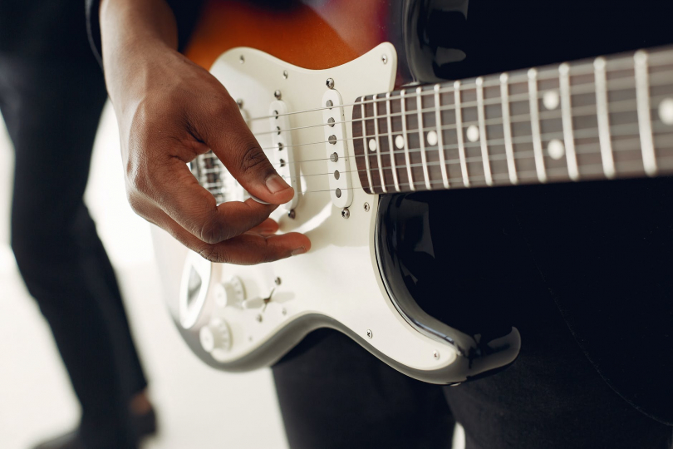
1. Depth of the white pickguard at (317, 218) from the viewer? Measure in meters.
0.432
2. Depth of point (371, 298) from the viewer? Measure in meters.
0.398
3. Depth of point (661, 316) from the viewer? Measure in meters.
0.331
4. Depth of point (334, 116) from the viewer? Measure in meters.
0.394
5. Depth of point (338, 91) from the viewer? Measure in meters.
0.393
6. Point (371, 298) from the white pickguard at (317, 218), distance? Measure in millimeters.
74
